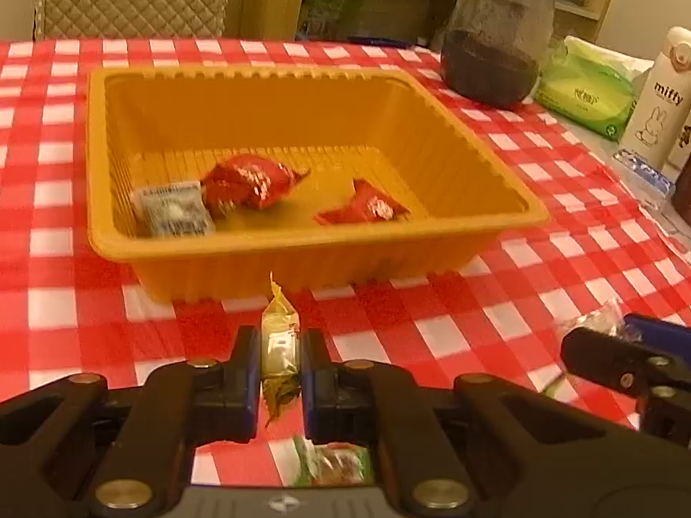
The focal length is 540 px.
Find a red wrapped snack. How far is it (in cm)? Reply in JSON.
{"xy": [250, 181], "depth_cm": 36.4}
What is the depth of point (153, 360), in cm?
26.8
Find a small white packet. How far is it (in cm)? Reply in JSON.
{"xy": [173, 209], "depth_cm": 33.2}
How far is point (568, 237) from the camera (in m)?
0.423
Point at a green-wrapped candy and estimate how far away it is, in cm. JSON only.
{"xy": [334, 462], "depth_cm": 22.6}
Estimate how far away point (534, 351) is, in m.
0.316
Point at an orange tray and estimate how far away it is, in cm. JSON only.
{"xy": [507, 213], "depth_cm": 31.3}
